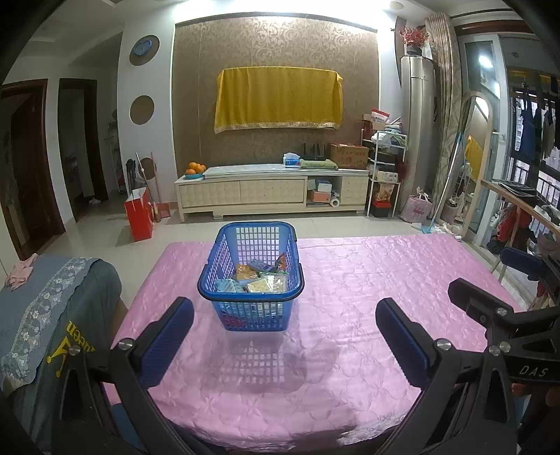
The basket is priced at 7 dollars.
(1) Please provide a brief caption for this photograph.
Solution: Robot grippers facing a table in a living room
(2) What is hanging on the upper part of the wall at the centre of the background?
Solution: A yellow cloth
(3) How far back from the pink table cloth seen at [343, 315] is the point at [277, 95] along the optical axis, in millimetres? No need to be exact.
Solution: 1146mm
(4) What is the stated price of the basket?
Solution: 7 dollars
(5) Need to know the nearer one: the red bag seen at [139, 219] or the point at [348, 394].
Solution: the point at [348, 394]
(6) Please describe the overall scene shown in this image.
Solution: The photograph shows an indoor living space in which black gripper jaws extend over a covered surface holding a container of assorted items. A long, low piece of furniture stands against the far wall beneath a hanging cloth. Doorways are visible on the left, while a mirror and hanging garments appear on the right.
(7) The low cream TV cabinet seen at [273, 191] or the blue plastic basket seen at [214, 284], which one's closer?
Solution: the blue plastic basket
